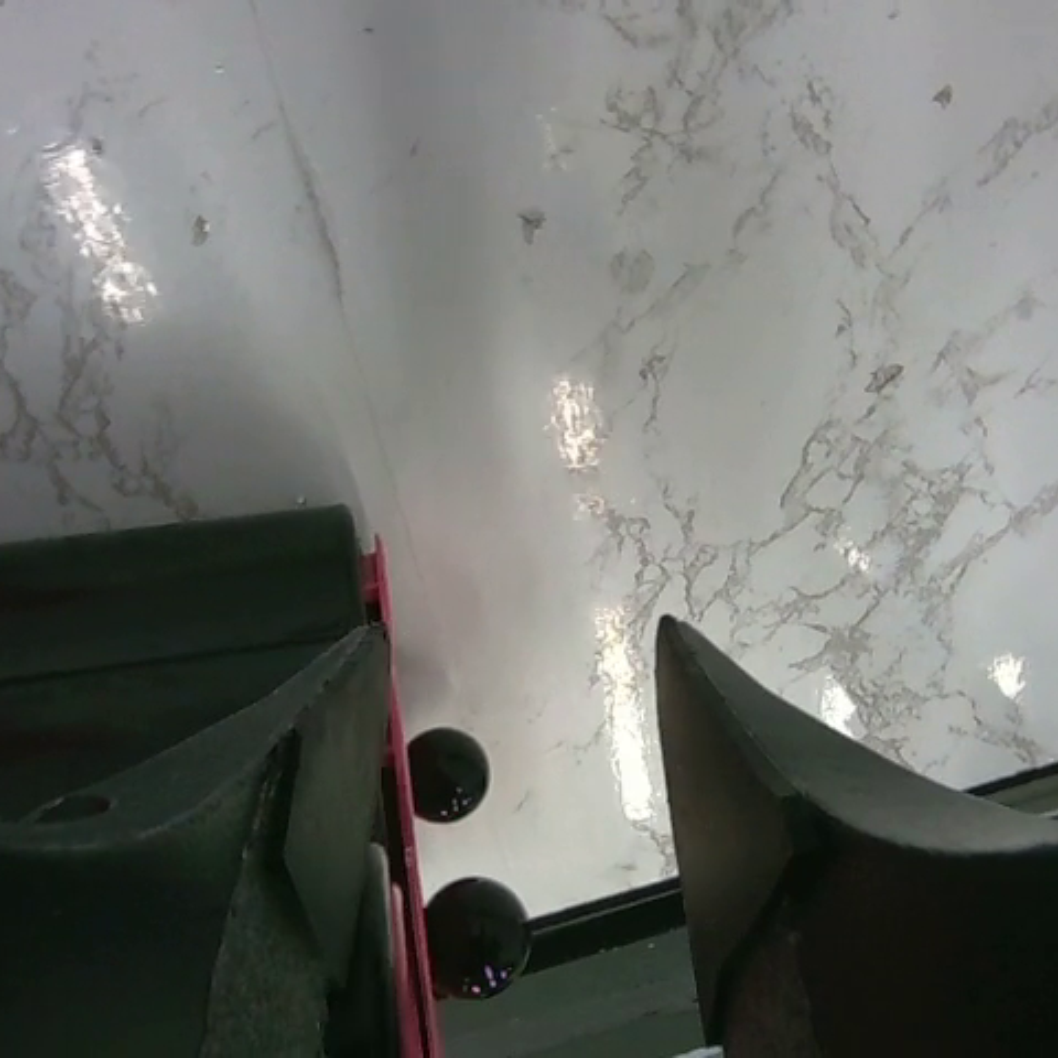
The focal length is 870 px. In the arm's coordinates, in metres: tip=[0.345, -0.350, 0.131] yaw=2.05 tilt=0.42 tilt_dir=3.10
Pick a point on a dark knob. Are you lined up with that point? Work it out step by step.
Dark knob: at (479, 926)
Spot straight below the gripper: (432, 399)
Offset right in the picture: about -0.005 m, after correcting for the viewing angle (in raw pixels, the point is right of the landing spot)
Offset up in the picture: about -0.112 m
Picture right, in the arm's axes = (cos(yaw), sin(yaw)) = (cos(2.05), sin(2.05)) = (-0.461, 0.887)
Picture up, in the arm's axes = (-sin(yaw), cos(yaw)) = (-0.887, -0.461)
Move = offset right * picture right + offset up * picture up = -0.005 * (-0.461, 0.887) + (-0.112) * (-0.887, -0.461) = (0.102, 0.047) m
Target = tip + move = (0.345, -0.350) + (0.102, 0.047) = (0.447, -0.303) m
Distance to move = sqrt(0.102^2 + 0.047^2) = 0.112 m
Lined up (within 0.02 m)? 0.112 >= 0.02, so no
